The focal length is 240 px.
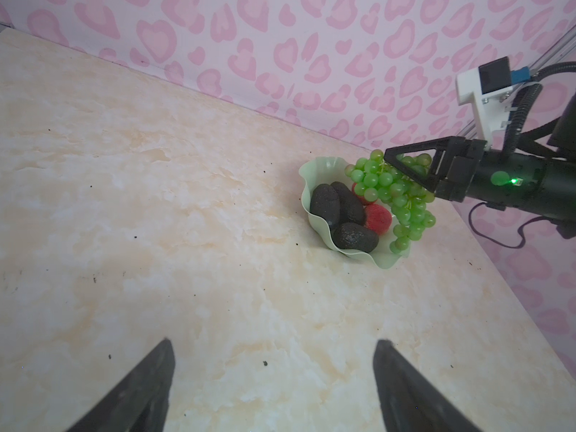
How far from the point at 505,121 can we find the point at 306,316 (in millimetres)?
318

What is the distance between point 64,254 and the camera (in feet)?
0.794

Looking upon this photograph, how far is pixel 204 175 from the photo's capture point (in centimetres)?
39.4

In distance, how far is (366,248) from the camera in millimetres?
421

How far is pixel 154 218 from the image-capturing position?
31.1cm

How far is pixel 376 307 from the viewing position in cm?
40.4

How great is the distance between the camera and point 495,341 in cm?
49.5

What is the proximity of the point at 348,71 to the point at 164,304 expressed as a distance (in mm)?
615

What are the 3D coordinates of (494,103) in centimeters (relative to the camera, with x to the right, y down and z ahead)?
(22.7, -11.7, 28.3)

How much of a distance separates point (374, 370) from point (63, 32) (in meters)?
0.684

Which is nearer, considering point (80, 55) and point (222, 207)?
point (222, 207)

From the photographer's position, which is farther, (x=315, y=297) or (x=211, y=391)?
(x=315, y=297)

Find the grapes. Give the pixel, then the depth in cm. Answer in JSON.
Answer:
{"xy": [383, 183], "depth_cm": 36.3}

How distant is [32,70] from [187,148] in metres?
0.257

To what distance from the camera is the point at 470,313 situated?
1.674 feet

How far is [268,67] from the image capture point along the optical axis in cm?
55.7

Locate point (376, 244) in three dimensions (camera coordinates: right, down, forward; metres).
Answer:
(0.151, 0.046, 0.433)

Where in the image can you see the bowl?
[309, 175]

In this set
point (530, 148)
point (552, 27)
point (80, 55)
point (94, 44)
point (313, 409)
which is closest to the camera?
point (313, 409)
